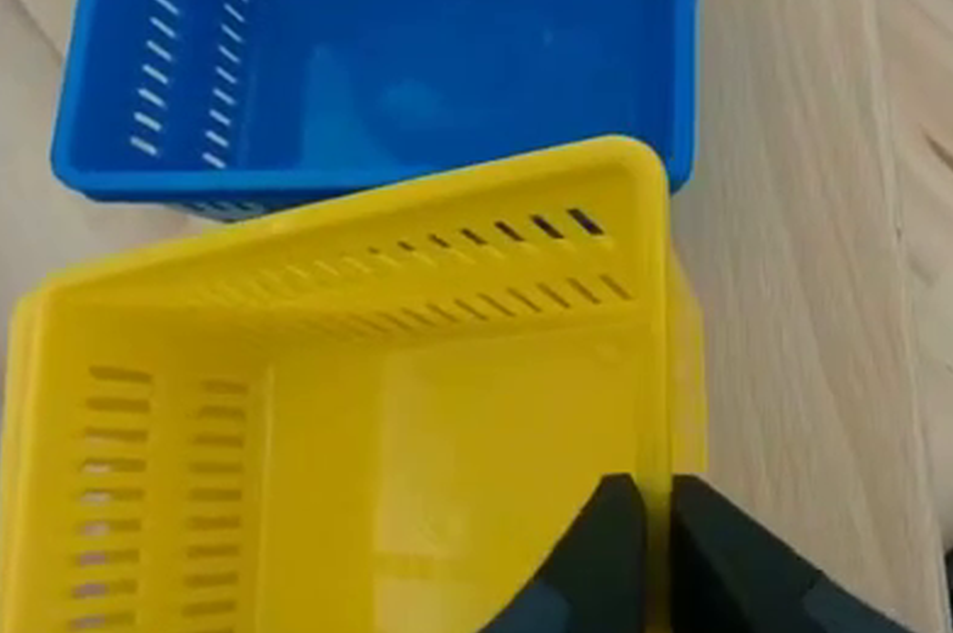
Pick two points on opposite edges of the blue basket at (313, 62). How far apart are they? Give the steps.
True size ~ 15.0 cm
Edges: (69, 73), (693, 73)
Apparent size = 693 - 69 = 624 px
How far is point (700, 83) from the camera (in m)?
0.24
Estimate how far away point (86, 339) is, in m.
0.16
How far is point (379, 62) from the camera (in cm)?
24.4
